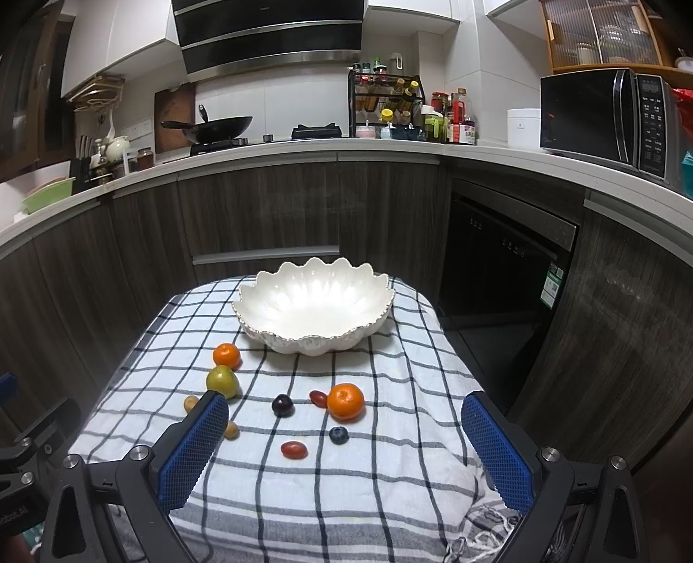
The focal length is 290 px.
The point at x=141, y=360 is at a depth of 40.7 centimeters.
The estimated distance from the point at x=355, y=263 to the point at x=202, y=459 is 100.7 centimeters.
Checking the point at x=177, y=353 against the point at x=514, y=382, the one with less depth is the point at x=177, y=353.
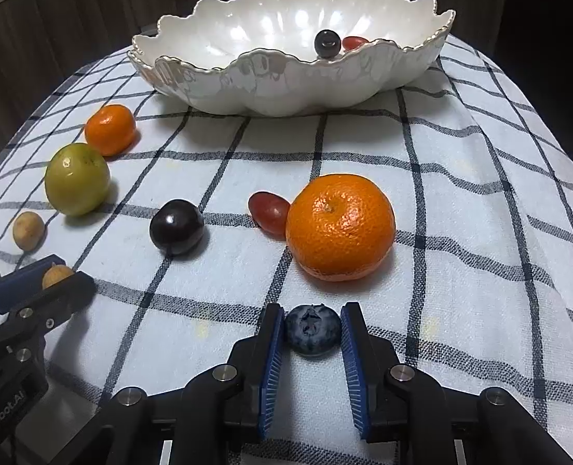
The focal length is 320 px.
The point at x=261, y=141 is at a depth of 21.2 centimeters.
The estimated distance from the point at x=308, y=325 to the point at x=321, y=405 is 3.2 centimeters.
Checking the point at x=465, y=237 against the point at x=308, y=325, the one with less depth is the point at x=308, y=325.
